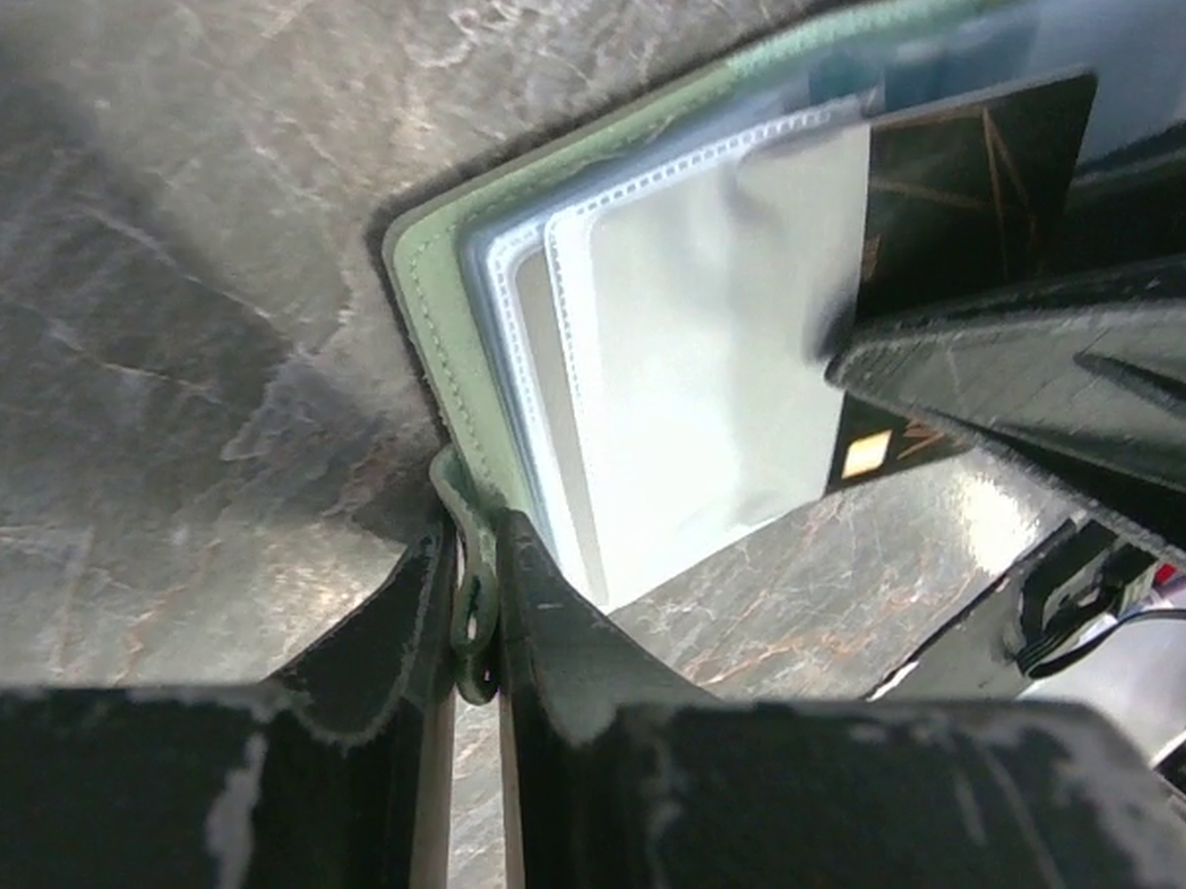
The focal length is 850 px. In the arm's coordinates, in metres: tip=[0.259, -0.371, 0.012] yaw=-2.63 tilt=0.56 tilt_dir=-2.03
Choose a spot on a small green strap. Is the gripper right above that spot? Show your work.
Small green strap: at (474, 614)
Where the gripper would land: (466, 515)
Error right in the image ≈ -0.014 m
Error up in the image ≈ 0.011 m, ignoring height (the point only appears below the landing spot because of the viewpoint)
Image right, in the arm's axes = (cos(yaw), sin(yaw)) = (cos(-2.63), sin(-2.63)) = (-0.872, -0.490)
Image up, in the arm's axes = (-sin(yaw), cos(yaw)) = (0.490, -0.872)
Move = error right × image right + error up × image up = -0.014 × (-0.872, -0.490) + 0.011 × (0.490, -0.872) = (0.018, -0.003) m
Target = tip + move = (0.259, -0.371) + (0.018, -0.003) = (0.277, -0.374) m
Distance to move = √(0.018² + (-0.003)²) = 0.018 m
Lined up (within 0.02 m)? 0.018 < 0.02, so yes
